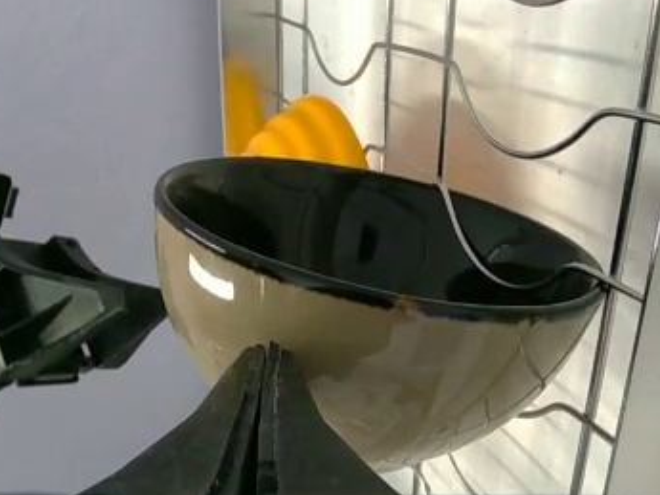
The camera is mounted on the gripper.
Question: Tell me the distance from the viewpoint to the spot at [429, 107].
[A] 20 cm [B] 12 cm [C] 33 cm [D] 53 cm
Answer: C

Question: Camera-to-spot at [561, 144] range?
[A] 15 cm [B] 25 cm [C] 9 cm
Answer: B

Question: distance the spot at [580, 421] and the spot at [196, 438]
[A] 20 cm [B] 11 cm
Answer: A

